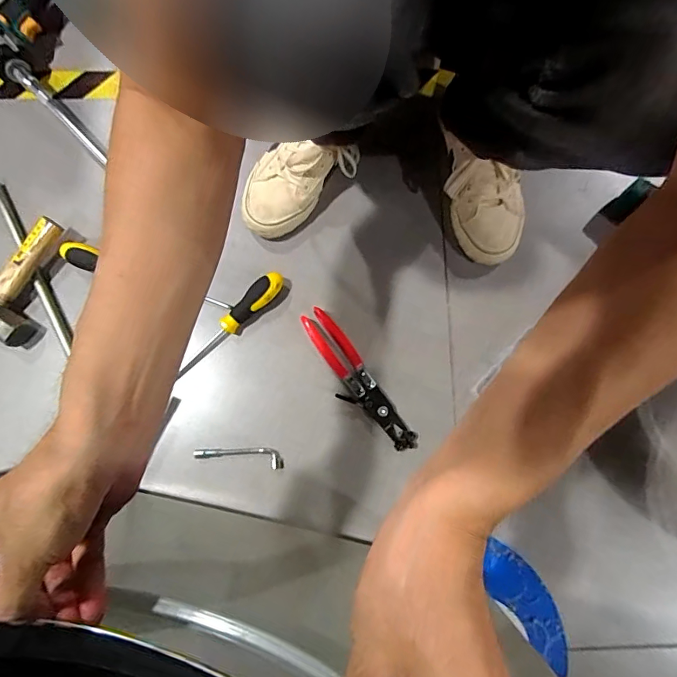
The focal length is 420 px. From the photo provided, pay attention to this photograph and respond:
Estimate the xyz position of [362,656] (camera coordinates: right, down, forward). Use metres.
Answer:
(0.010, 0.135, 0.180)

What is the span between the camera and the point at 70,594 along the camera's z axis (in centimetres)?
26.3

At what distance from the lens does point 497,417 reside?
0.210 meters

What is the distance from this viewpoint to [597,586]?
1.792ft

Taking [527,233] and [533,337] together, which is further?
[527,233]

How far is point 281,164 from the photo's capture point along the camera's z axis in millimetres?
575

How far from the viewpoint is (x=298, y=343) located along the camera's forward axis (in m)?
0.588

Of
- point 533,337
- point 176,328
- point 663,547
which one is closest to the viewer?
point 533,337

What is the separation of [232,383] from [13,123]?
517mm

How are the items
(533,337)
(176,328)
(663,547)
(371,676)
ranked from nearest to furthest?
(371,676)
(533,337)
(176,328)
(663,547)

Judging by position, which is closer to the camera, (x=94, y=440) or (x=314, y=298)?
(x=94, y=440)

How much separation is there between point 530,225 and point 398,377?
0.299 m

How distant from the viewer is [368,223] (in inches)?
24.18

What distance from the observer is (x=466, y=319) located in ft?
1.937

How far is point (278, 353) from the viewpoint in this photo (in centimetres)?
58.8

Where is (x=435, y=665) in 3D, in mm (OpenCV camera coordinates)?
(38, 128, 166)

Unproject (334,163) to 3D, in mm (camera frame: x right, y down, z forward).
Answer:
(-6, -240, 577)

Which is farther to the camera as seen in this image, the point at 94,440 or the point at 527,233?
the point at 527,233

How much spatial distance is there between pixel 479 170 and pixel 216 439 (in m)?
0.499

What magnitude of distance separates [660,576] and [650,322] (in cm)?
54.0

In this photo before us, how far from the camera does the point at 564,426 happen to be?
0.193 metres

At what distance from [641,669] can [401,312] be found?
617 millimetres

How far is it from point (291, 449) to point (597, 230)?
1.764 feet
